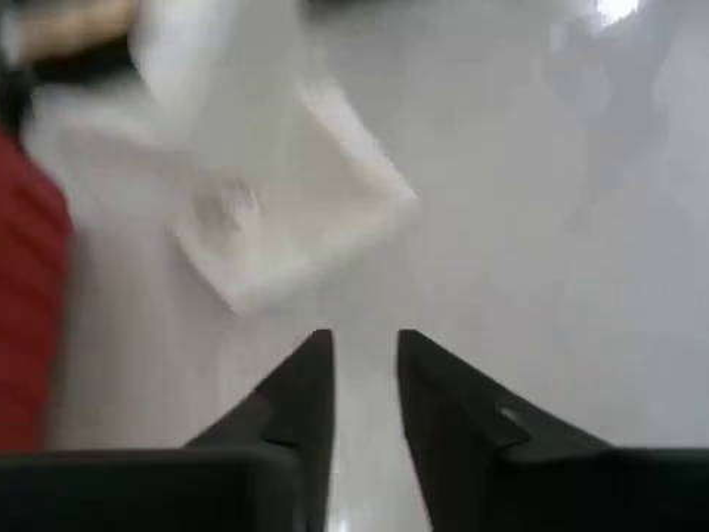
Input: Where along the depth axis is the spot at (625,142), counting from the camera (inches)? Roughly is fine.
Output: 13 inches
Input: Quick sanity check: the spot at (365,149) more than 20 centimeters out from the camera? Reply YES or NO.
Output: YES
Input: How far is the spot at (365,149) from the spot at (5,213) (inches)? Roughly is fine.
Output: 10 inches
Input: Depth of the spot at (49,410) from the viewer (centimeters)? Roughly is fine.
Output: 31 centimeters
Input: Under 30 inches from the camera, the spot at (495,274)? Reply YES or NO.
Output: YES
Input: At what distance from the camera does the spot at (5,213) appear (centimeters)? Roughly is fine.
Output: 27 centimeters
